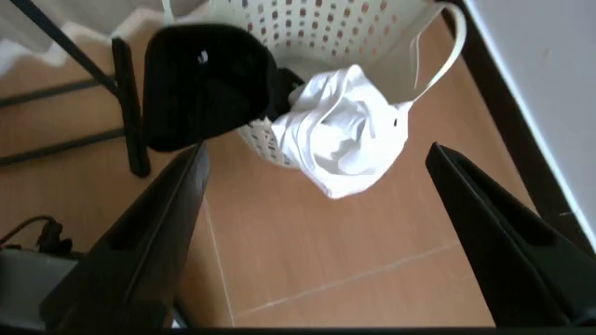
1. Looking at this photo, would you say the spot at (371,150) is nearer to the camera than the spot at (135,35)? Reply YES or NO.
YES
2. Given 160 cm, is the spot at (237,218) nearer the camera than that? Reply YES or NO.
YES
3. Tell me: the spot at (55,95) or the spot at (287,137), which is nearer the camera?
spot at (287,137)
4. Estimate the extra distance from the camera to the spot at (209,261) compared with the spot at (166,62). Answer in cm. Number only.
30.8
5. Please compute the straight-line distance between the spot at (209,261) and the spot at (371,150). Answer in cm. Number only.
49.9
